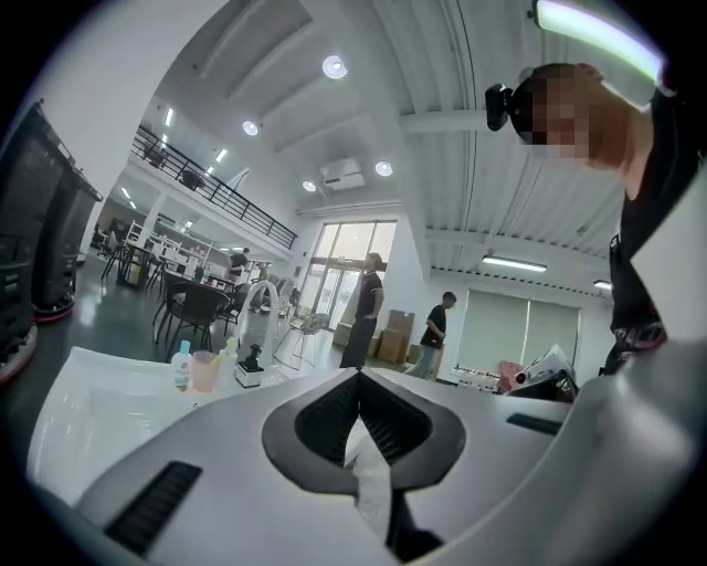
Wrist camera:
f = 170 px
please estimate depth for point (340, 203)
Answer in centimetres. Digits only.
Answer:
547.9
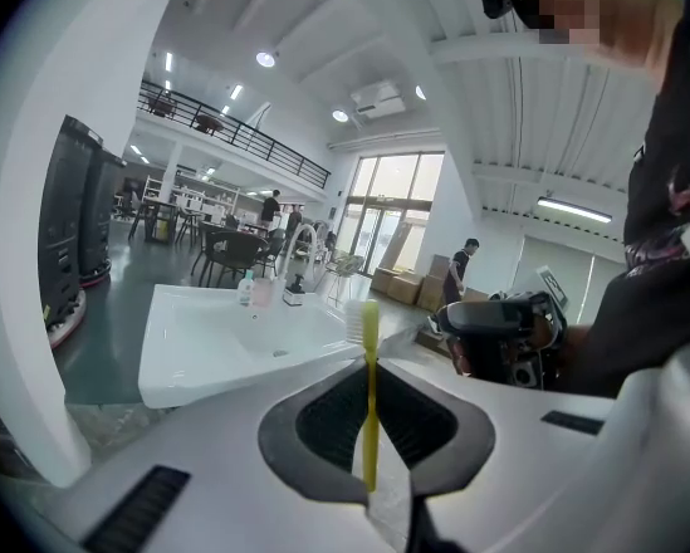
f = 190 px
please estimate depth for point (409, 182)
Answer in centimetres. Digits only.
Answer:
484.3
